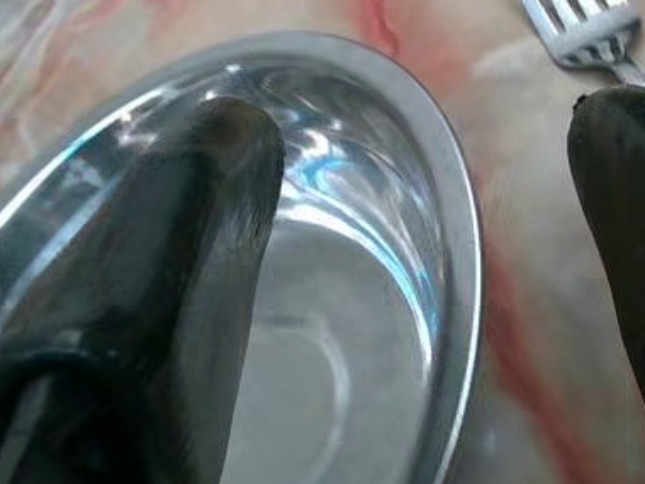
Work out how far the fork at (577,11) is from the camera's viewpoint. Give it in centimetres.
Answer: 17.0 centimetres.
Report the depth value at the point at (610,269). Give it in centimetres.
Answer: 9.8 centimetres.
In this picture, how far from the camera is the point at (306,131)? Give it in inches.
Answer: 6.1 inches.
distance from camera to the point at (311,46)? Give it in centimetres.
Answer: 14.0 centimetres.
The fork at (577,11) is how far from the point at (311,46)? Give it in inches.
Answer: 3.1 inches.
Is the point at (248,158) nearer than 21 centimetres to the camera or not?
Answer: Yes.
